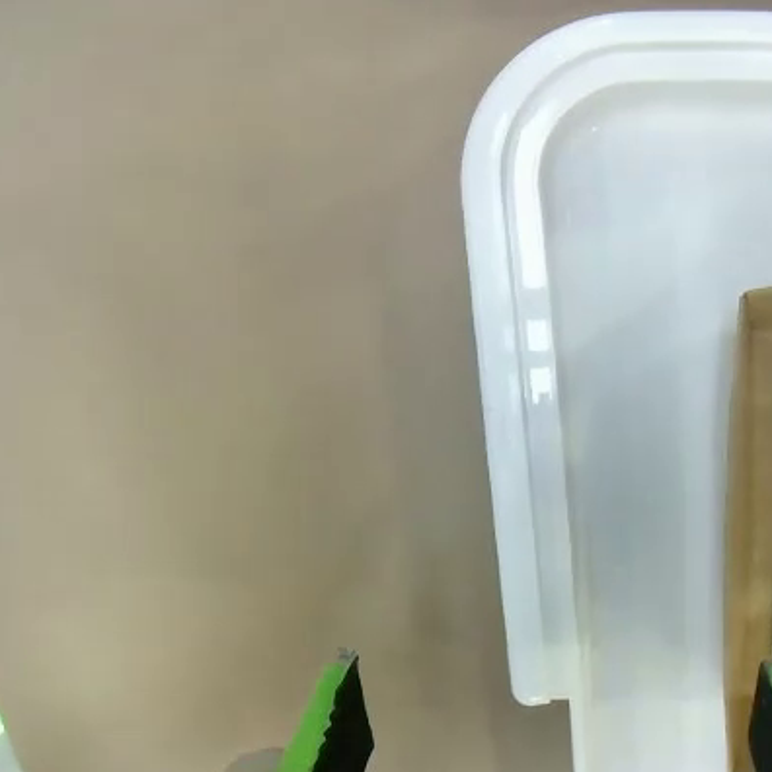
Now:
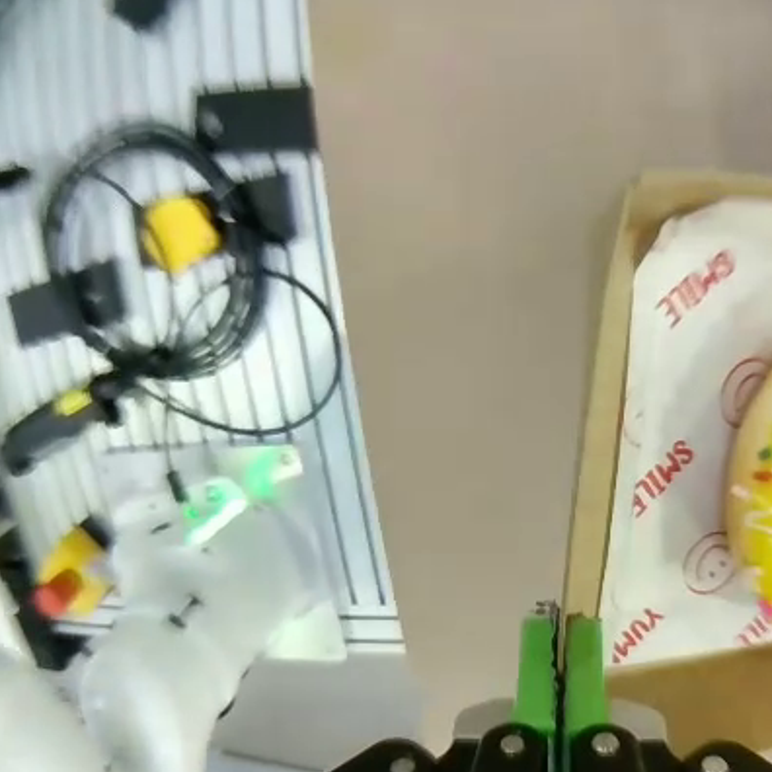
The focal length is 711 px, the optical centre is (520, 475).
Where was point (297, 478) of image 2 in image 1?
hidden
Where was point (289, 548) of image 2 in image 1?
out of view
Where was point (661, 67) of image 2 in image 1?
[270, 151]
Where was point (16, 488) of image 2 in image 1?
out of view
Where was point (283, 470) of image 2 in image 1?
hidden
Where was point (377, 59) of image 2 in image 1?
out of view
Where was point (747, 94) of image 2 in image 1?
[424, 176]
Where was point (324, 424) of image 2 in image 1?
hidden
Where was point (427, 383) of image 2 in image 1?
[37, 665]
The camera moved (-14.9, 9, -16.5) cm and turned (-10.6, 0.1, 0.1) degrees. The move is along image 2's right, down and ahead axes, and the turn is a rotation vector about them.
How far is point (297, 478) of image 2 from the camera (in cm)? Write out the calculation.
Match in image 1: hidden, so can't triangulate
Depth by eye ≈ 61.7 cm
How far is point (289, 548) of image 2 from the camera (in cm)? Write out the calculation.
Match in image 1: out of view, so can't triangulate
Depth by eye ≈ 62.7 cm
